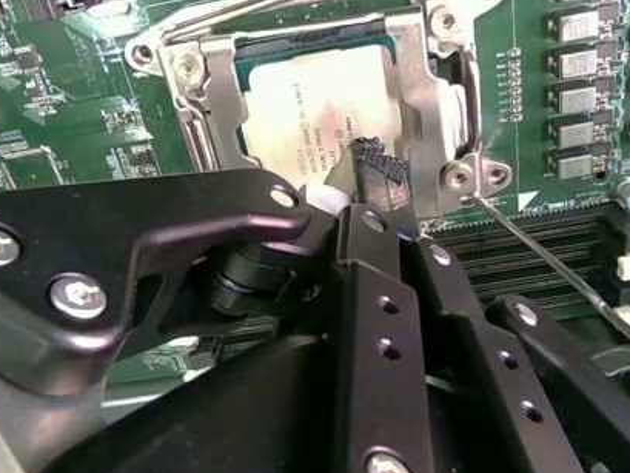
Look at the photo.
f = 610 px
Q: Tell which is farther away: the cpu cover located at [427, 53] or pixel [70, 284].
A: The cpu cover located at [427, 53].
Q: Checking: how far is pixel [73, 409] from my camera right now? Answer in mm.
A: Roughly 74 mm.
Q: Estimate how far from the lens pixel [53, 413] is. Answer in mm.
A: Roughly 73 mm.
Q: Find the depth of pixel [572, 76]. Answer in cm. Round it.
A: Roughly 16 cm.
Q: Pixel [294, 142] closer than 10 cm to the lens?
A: No.
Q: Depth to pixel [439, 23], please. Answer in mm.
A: Roughly 156 mm.
